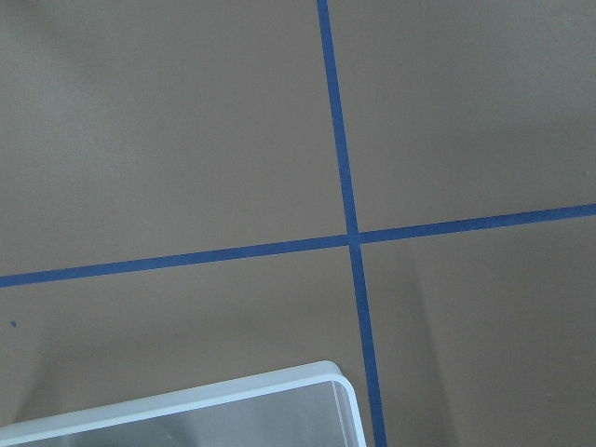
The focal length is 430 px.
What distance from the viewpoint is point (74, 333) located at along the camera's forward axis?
39.1cm

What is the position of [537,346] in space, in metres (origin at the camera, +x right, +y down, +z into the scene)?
(0.199, 0.100, 0.359)

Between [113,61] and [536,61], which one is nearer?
[536,61]

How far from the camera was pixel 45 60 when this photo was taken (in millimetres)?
427

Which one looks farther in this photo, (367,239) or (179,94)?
(179,94)

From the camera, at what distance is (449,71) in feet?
1.288

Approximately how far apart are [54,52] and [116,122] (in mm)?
101

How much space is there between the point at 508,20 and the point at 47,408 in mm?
545

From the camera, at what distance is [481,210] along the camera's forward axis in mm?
376

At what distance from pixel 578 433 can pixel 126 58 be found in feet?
1.706

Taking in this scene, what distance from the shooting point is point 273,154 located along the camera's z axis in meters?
0.397

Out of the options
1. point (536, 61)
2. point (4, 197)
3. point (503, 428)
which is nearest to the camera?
point (503, 428)

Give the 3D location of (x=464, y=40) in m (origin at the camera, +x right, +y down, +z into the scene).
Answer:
(0.151, -0.169, 0.395)

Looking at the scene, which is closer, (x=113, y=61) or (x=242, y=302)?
(x=242, y=302)

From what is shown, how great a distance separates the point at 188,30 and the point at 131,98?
0.086m

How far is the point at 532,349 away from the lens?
14.13 inches

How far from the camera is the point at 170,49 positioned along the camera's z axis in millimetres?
417

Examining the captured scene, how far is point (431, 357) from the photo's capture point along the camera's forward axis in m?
0.365

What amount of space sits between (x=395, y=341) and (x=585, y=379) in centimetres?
15.6

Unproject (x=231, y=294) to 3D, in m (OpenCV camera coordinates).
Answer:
(-0.059, 0.061, 0.384)

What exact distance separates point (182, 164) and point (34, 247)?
0.159 m

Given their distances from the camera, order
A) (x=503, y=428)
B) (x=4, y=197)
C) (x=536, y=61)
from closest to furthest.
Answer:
(x=503, y=428)
(x=536, y=61)
(x=4, y=197)

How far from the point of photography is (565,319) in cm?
35.9
